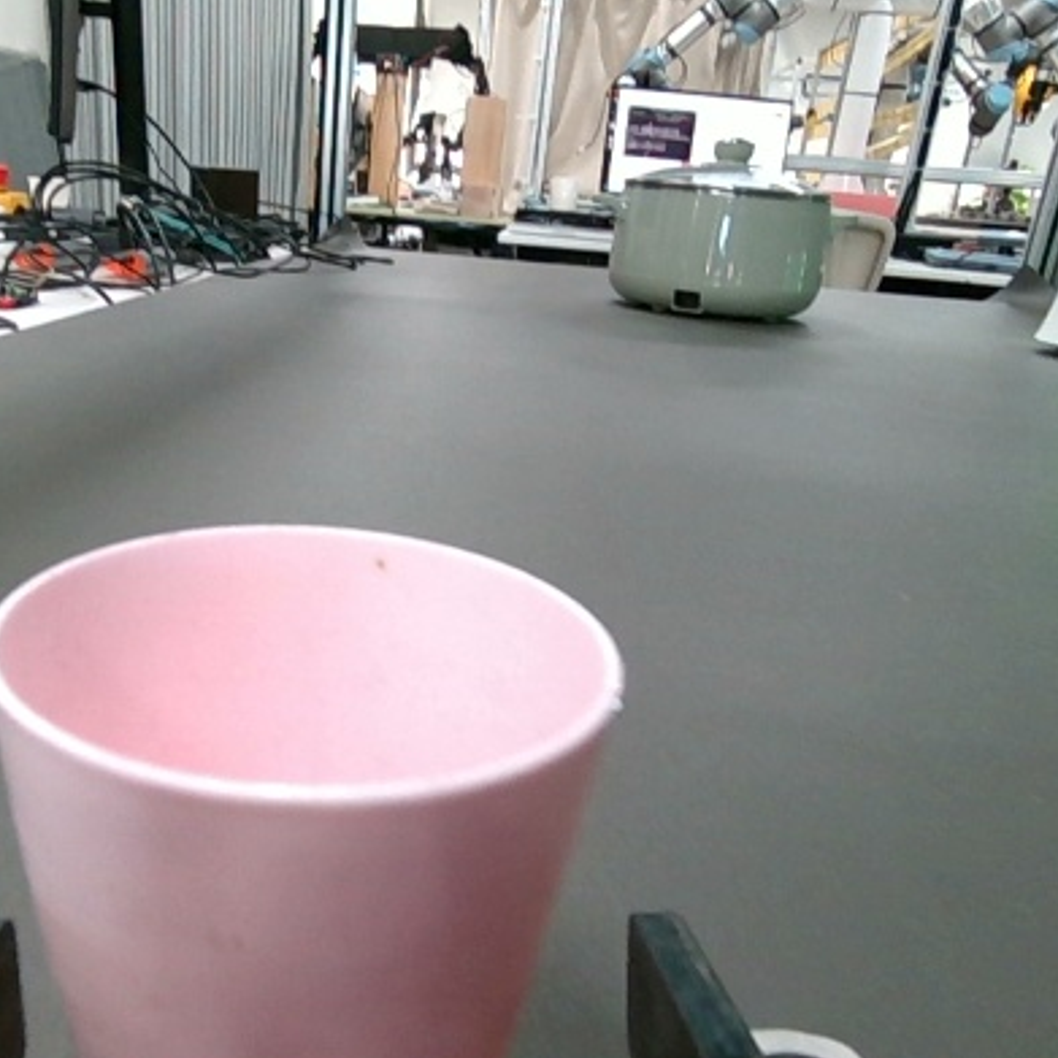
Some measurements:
Which side of the pot @ (721, 239) would you tap to send it away from the middle of the picture, right or left?
=> left
In a selfie-style mirrored version of this photo, is the pot @ (721, 239) on the left side?
=> yes
Which way should the pink cup be pushed to move it toward the middle of the photo, left or right?
=> right
